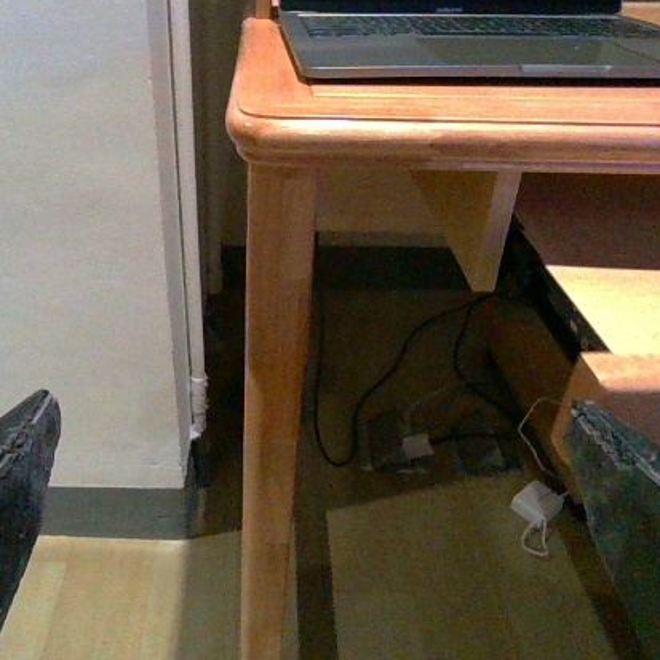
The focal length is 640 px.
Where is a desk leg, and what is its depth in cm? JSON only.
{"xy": [282, 192], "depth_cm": 33.6}
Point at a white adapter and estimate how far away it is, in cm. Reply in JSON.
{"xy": [537, 504], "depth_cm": 100.0}
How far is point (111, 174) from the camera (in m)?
0.648
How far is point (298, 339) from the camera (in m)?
0.398
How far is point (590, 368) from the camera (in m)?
0.240
